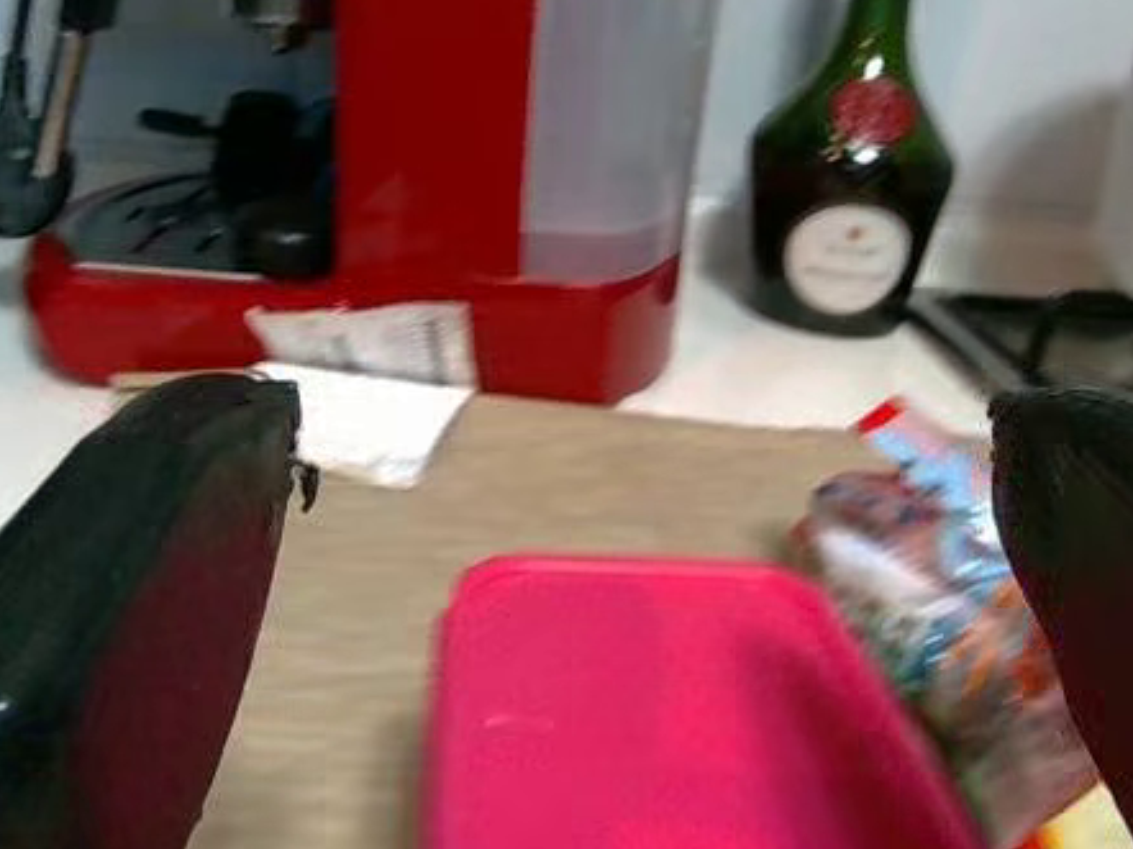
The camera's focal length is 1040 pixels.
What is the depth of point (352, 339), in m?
0.36
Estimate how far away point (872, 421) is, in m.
0.25
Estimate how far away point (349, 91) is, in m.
0.35
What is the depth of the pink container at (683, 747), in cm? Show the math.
Physical size ≈ 6.5 cm
Edge pixels: (429, 747), (924, 747)
Size in the image = 924 - 429 = 495 px
Depth = focal length × physical size / size in the image = 1040 × 6.5 / 495 = 13.7 cm
